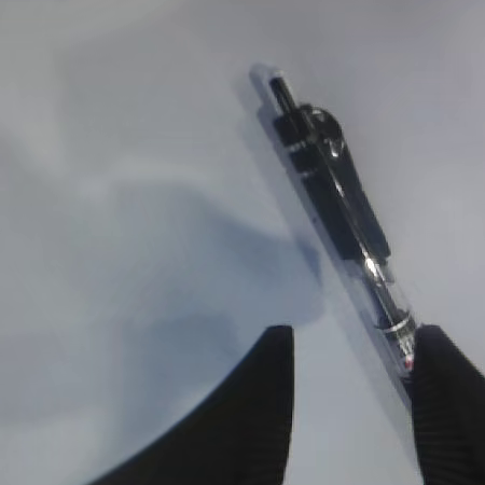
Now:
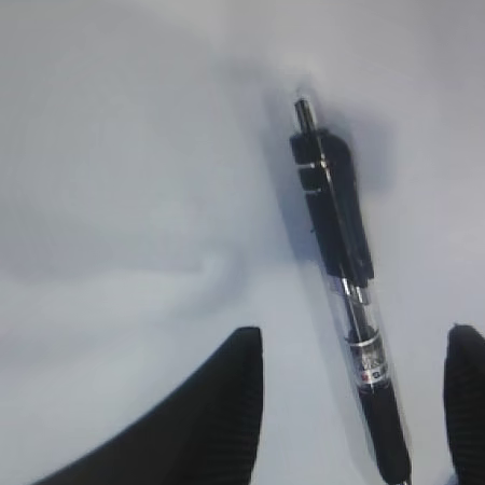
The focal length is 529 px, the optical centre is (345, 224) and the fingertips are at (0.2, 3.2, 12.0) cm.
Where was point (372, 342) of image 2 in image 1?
[405, 323]
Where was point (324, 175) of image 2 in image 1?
[317, 151]
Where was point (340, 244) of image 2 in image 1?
[347, 226]
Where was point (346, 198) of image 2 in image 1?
[344, 173]
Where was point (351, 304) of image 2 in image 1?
[376, 287]
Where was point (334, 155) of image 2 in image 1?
[322, 130]
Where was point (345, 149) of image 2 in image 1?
[333, 122]
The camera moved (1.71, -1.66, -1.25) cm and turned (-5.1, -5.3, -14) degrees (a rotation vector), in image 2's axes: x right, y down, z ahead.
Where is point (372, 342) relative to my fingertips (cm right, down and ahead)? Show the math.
Match in image 1: (405, 323)
Lens distortion: small
Corrected for the turn = (405, 323) rotated by (5.1, 5.3, 14) degrees = (433, 294)
Disparity in x = 433 - 372 = 61 px
Pixels from centre = 433 - 345 = 88 px
Depth = (focal length * move right - pixels from centre * move ahead) / disparity = (529 * 1.71 - 88 * (-1.25)) / 61 = (904.59 - (-110)) / 61 = 1014.59 / 61 = 16.6 cm
Right of the camera = (x - centre x) * depth / focal length = (372 - 345) * 16.6 / 529 = 0.8 cm
Down from the camera = (y - centre y) * depth / focal length = (342 - 224) * 16.6 / 529 = 3.7 cm
Offset = (right, down, depth) - fingertips = (0.8, 3.7, 16.6) - (0.2, 3.2, 12.0) = (0.6, 0.5, 4.6) cm
Between the fingers? no
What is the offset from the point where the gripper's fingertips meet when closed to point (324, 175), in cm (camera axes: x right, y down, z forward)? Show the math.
Match in image 1: (317, 151)
Lens distortion: small
Corrected for the turn = (317, 151) rotated by (5.1, 5.3, 14) degrees = (390, 104)
Disparity in y = 104 - 175 = -71 px
Pixels from centre = 104 - 224 = -120 px
Depth = (focal length * move down - pixels from centre * move ahead) / disparity = (529 * (-1.66) - (-120) * (-1.25)) / (-71) = (-878.14 - 150) / (-71) = -1028.14 / (-71) = 14.5 cm
Right of the camera = (x - centre x) * depth / focal length = (324 - 345) * 14.5 / 529 = -0.6 cm
Down from the camera = (y - centre y) * depth / focal length = (175 - 224) * 14.5 / 529 = -1.3 cm
Offset = (right, down, depth) - fingertips = (-0.6, -1.3, 14.5) - (0.2, 3.2, 12.0) = (-0.8, -4.5, 2.5) cm
Between the fingers? no
